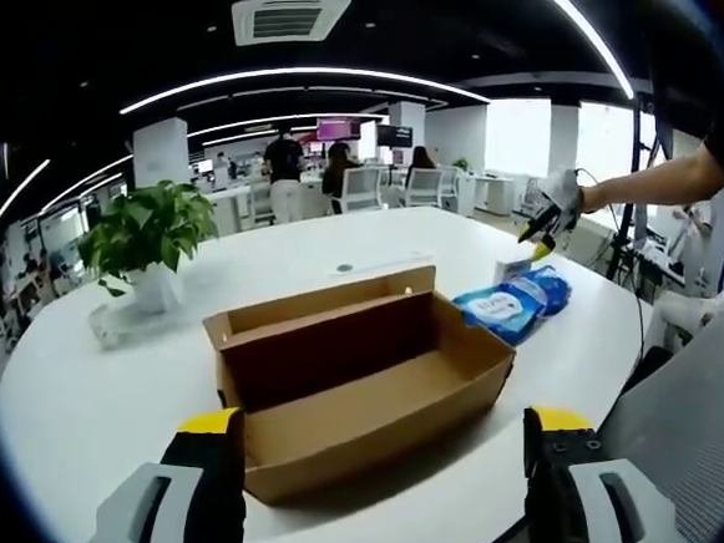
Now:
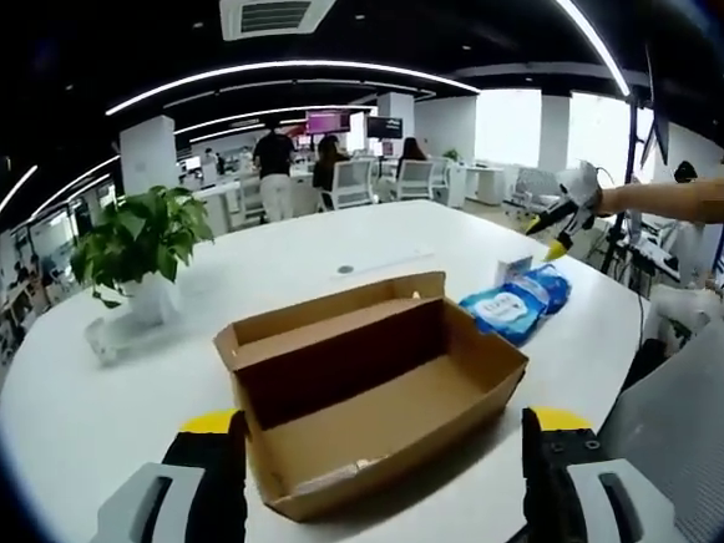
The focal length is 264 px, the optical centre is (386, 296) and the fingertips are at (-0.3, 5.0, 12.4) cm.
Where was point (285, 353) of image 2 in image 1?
[272, 335]
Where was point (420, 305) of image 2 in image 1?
[408, 298]
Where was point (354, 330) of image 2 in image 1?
[339, 318]
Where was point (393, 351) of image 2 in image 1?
[380, 342]
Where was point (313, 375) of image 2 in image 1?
[298, 360]
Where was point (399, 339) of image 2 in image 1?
[386, 330]
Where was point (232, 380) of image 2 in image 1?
[217, 360]
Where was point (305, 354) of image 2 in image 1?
[292, 338]
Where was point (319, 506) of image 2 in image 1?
[291, 487]
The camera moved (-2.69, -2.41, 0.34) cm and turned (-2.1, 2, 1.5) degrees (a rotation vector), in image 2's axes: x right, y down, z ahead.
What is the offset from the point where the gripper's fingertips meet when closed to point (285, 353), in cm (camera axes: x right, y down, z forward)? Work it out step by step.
In image 1: (272, 335)
Lens distortion: small
With the camera's turn undone = (272, 335) rotated by (2.1, -2, -1.5) degrees = (262, 329)
Disparity in y = 329 - 353 = -24 px
Pixels from centre = 329 - 296 = 33 px
Depth = (focal length · move down - pixels from centre · move ahead) / disparity = (264 · (-2.41) - 33 · 0.34) / (-24) = (-636.24 - 11.22) / (-24) = -647.46 / (-24) = 27.0 cm
Right of the camera ≈ -11.0 cm
Down from the camera ≈ 6.3 cm
From the fingertips = (right, down, depth) - fingertips = (-11.0, 6.3, 27.0) - (-0.3, 5.0, 12.4) = (-10.7, 1.3, 14.6) cm
Between the fingers? no
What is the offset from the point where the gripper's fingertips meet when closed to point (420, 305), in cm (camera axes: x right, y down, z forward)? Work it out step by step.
In image 1: (408, 298)
Lens distortion: small
With the camera's turn undone = (408, 298) rotated by (2.1, -2, -1.5) degrees = (399, 288)
Disparity in x = 399 - 420 = -21 px
Pixels from centre = 399 - 386 = 13 px
Depth = (focal length · move right - pixels from centre · move ahead) / disparity = (264 · (-2.69) - 13 · 0.34) / (-21) = (-710.16 - 4.42) / (-21) = -714.58 / (-21) = 34.0 cm
Right of the camera = (x - centre x) · depth / focal length = (420 - 386) · 34.0 / 264 = 4.4 cm
Down from the camera = (y - centre y) · depth / focal length = (305 - 296) · 34.0 / 264 = 1.2 cm
From the fingertips = (right, down, depth) - fingertips = (4.4, 1.2, 34.0) - (-0.3, 5.0, 12.4) = (4.7, -3.8, 21.6) cm
Between the fingers? no
